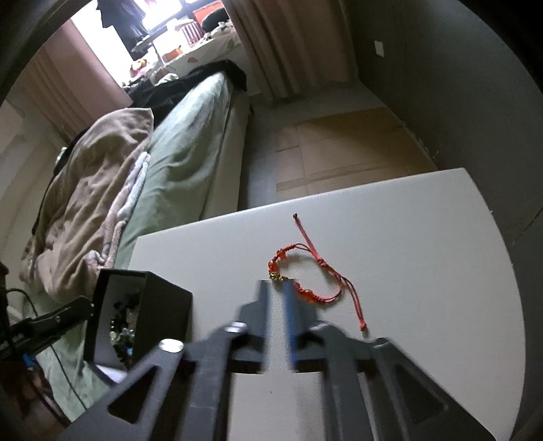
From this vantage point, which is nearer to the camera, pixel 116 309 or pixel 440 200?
pixel 440 200

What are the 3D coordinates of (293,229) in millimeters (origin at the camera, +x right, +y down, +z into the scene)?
(16, -4, 186)

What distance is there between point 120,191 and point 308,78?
4.294 ft

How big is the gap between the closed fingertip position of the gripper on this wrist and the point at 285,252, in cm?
5.3

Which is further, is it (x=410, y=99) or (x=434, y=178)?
(x=410, y=99)

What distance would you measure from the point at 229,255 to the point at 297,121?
1.093 meters

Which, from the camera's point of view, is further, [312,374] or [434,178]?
[434,178]

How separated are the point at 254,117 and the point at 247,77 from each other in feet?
1.012

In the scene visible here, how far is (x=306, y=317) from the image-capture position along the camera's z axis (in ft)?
0.278

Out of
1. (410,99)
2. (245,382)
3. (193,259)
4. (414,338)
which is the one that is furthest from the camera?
(410,99)

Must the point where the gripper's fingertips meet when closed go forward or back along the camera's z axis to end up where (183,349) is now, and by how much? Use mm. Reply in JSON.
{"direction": "back", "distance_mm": 67}

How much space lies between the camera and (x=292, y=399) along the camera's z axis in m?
0.115

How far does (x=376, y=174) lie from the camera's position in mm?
709

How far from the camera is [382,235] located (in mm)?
153

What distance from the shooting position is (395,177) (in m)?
0.672

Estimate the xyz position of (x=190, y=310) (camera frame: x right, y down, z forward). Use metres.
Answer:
(-0.081, 0.074, 0.180)

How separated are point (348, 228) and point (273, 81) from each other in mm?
1336

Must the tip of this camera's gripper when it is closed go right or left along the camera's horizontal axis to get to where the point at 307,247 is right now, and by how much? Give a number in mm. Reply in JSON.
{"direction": "right", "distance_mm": 27}

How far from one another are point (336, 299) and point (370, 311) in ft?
0.089

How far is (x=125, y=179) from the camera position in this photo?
0.372 meters

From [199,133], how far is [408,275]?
604 millimetres

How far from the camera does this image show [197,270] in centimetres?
20.0

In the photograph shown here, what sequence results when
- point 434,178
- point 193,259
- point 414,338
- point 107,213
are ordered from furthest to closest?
point 107,213, point 193,259, point 434,178, point 414,338

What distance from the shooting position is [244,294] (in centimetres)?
17.1

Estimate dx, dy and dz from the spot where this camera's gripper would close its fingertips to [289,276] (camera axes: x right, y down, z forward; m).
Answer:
(0.011, -0.002, 0.036)

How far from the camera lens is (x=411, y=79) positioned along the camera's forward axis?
1.760 feet

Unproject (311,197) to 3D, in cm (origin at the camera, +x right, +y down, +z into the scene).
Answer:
(3.6, -3.5, 19.6)
